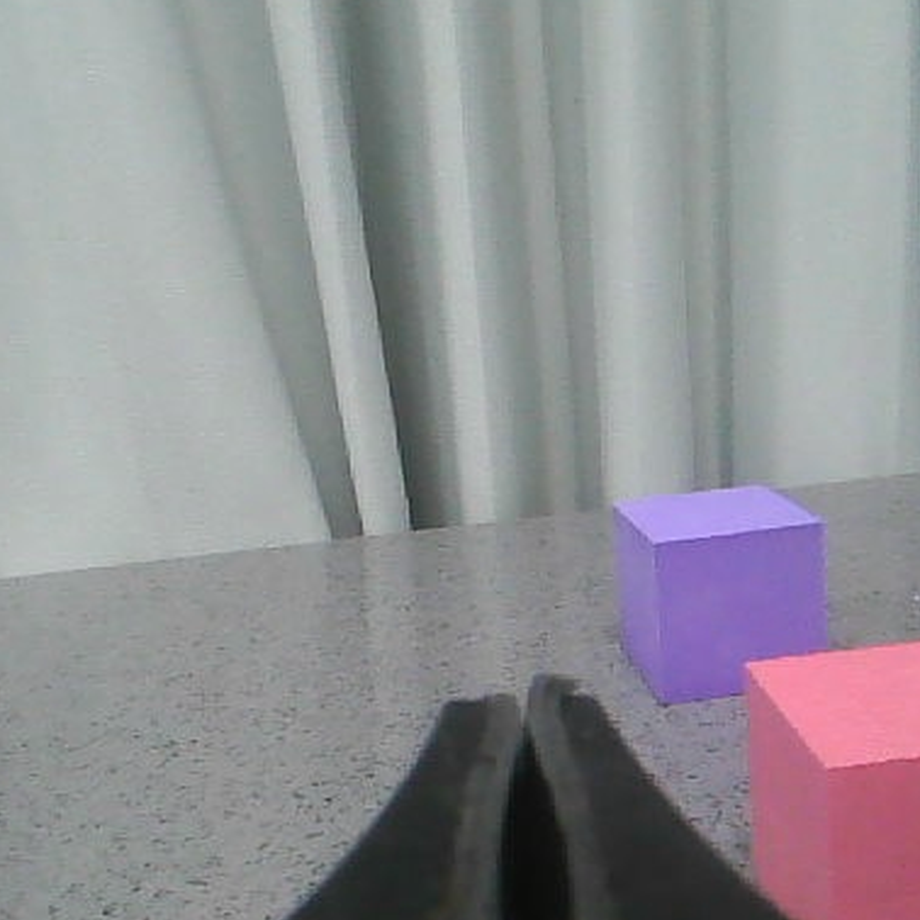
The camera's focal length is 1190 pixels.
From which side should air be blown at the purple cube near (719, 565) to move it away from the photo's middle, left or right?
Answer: left
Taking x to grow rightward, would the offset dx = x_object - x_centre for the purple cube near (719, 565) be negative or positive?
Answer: positive
